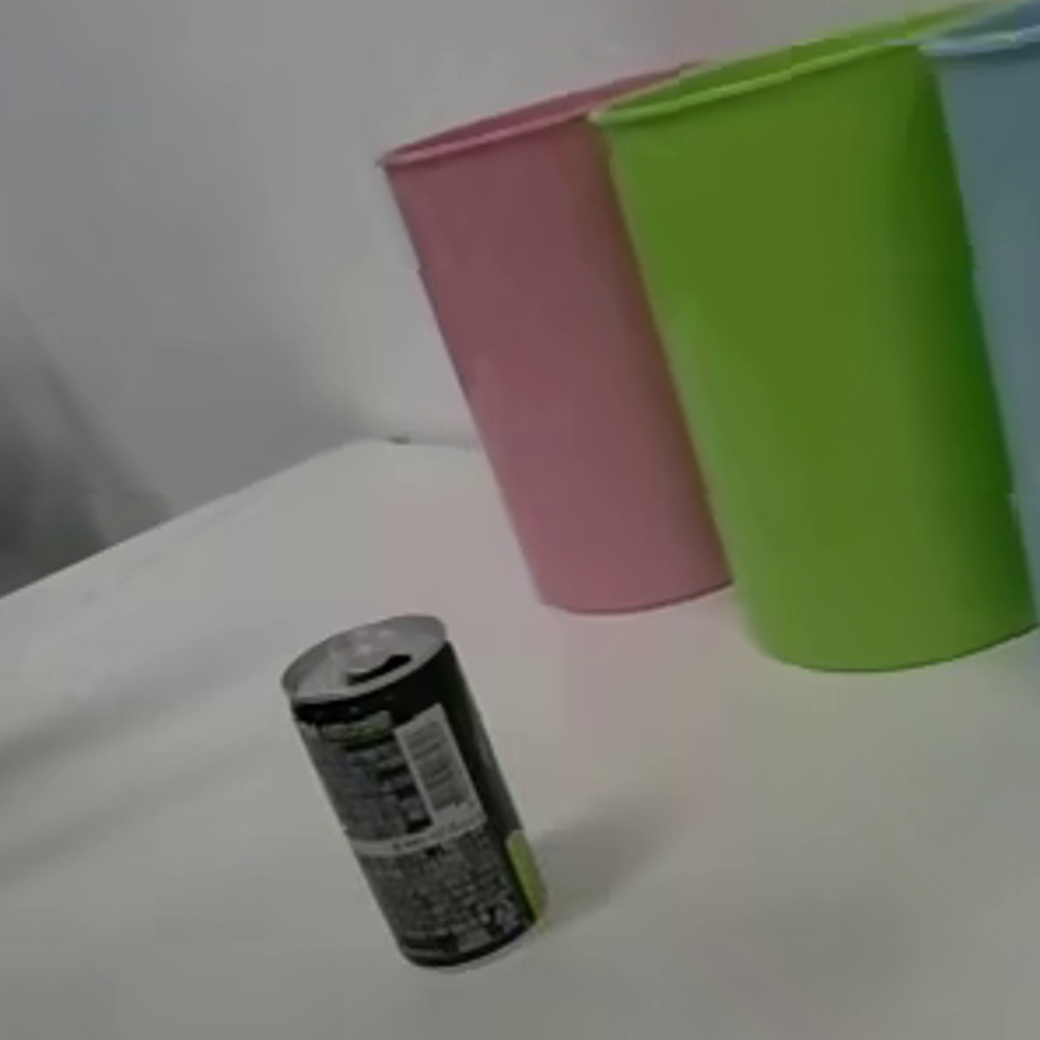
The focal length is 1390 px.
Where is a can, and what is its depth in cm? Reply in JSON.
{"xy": [421, 796], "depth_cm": 41.2}
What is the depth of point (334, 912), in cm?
49.3
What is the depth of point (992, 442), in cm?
50.9
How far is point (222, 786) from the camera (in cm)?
61.0
